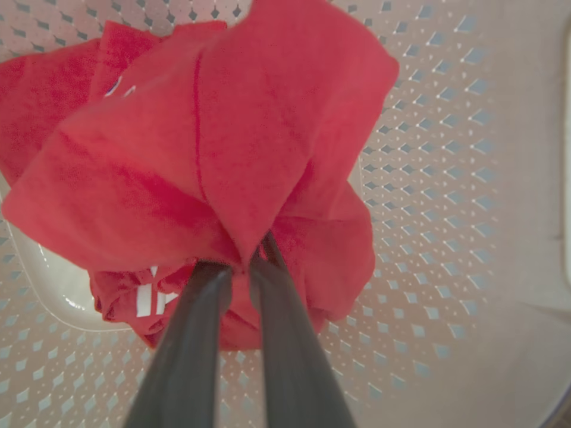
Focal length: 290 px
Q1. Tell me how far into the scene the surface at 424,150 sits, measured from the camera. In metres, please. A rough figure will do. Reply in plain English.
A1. About 0.18 metres from the camera.

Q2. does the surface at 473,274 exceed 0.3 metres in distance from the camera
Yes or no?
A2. No.

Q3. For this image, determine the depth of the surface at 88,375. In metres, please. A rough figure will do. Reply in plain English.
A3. Looks like 0.17 metres.

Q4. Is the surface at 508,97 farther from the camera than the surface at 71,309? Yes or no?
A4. No.

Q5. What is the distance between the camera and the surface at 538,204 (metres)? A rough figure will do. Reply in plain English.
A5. Roughly 0.13 metres.

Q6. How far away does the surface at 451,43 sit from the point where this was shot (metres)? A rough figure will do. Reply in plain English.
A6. Depth: 0.14 metres.

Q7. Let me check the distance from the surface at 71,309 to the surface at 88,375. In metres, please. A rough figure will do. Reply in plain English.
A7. Roughly 0.06 metres in a straight line.

